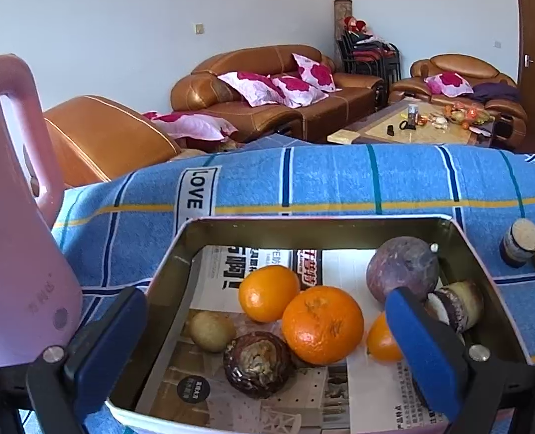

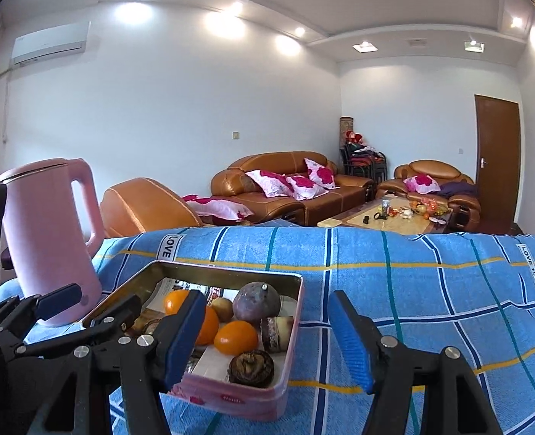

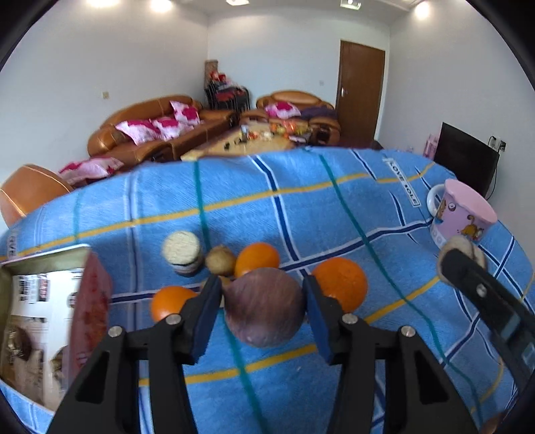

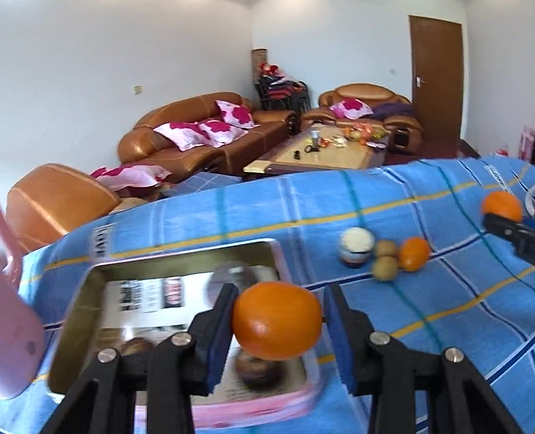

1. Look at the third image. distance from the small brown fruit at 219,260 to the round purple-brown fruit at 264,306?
Approx. 3.2 inches.
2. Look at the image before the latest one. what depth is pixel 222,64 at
Approx. 121.0 inches.
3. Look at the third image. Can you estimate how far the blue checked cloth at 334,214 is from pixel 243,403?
Approx. 8.0 inches.
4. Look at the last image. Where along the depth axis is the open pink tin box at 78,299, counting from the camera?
Approx. 7.4 inches.
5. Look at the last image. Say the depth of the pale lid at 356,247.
Approx. 9.6 inches.
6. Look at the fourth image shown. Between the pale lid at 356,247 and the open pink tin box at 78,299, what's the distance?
Approx. 11.0 inches.
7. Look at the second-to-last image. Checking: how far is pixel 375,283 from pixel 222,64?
Approx. 177.8 inches.
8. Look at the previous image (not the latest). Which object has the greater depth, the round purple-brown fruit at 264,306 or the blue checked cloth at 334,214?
The blue checked cloth.
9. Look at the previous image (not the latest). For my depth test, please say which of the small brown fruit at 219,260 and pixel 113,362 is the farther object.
The small brown fruit at 219,260.
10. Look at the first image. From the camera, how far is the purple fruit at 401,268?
Approx. 6.7 inches.
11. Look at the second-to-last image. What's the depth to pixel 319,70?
Approx. 112.6 inches.
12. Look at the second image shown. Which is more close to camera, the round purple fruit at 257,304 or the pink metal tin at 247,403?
The pink metal tin.
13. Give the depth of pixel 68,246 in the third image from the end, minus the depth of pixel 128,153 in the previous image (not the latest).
-46.3 inches.
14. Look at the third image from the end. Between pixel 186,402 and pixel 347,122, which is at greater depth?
Pixel 347,122.
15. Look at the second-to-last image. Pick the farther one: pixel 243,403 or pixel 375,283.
Pixel 375,283.
